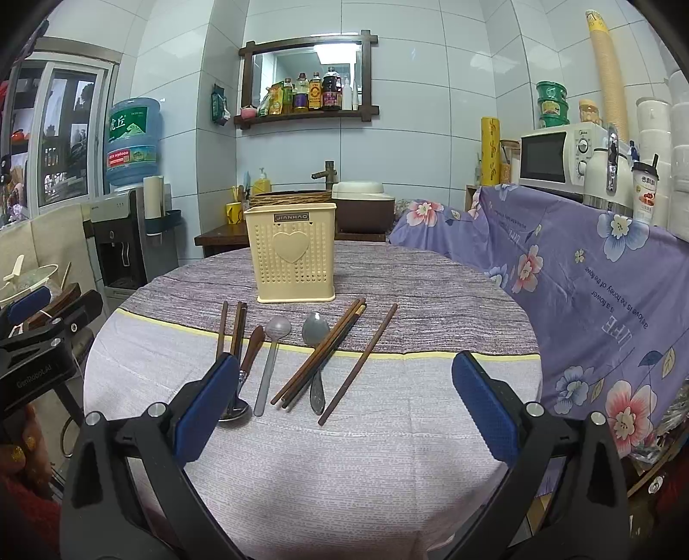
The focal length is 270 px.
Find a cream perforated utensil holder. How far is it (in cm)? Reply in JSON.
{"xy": [294, 254], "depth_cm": 41.0}
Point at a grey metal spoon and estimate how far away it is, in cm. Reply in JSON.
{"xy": [315, 340], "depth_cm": 32.8}
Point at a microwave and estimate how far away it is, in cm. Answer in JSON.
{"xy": [555, 157], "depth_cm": 63.8}
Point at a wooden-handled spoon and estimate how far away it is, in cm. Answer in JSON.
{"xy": [247, 357], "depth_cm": 29.1}
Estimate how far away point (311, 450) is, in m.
0.184
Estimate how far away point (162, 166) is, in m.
0.947
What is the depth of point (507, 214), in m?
0.888
